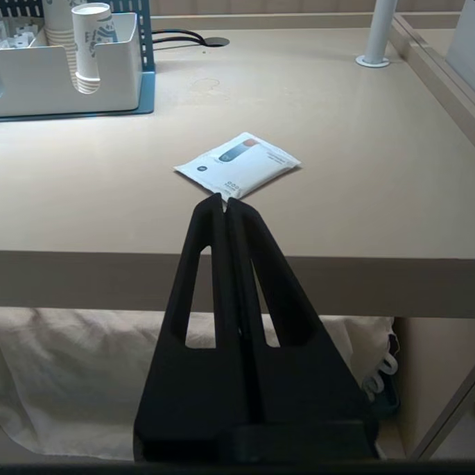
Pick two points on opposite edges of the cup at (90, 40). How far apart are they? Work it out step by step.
Real size ≈ 5.8 cm
Opposite edges: (74, 42), (117, 38)
Apparent size = sqrt((117 - 74)^2 + (42 - 38)^2) = 43 px
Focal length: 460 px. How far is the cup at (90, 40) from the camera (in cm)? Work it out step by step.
Distance from the camera = focal length * real size / apparent size = 460 * 5.8 / 43 = 62.0 cm
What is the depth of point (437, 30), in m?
0.887
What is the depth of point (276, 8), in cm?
93.5
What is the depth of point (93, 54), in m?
0.623
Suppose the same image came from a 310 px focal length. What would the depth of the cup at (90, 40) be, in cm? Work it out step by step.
Distance from the camera = focal length * real size / apparent size = 310 * 5.8 / 43 = 41.8 cm
